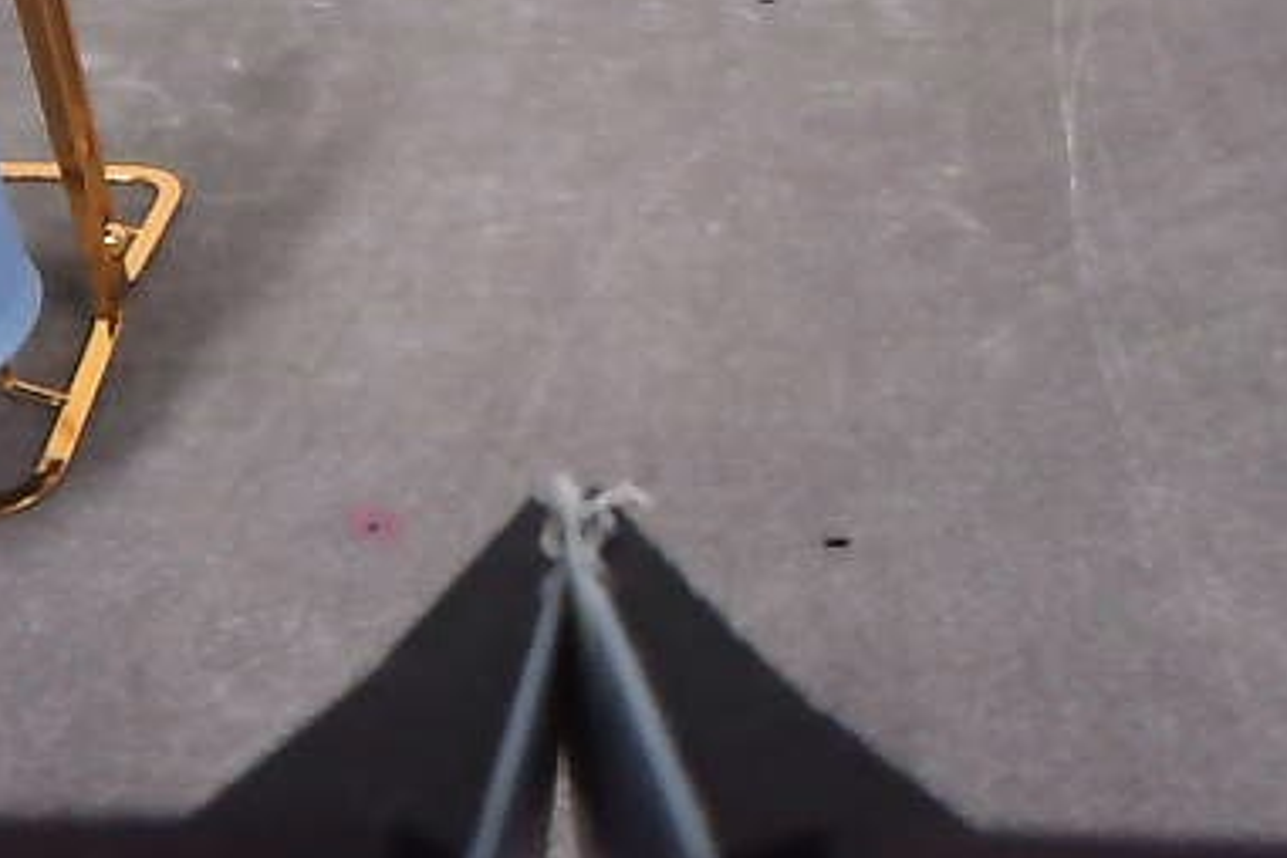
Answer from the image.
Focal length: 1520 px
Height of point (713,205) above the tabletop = 0 centimetres.
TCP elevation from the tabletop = 11 centimetres.
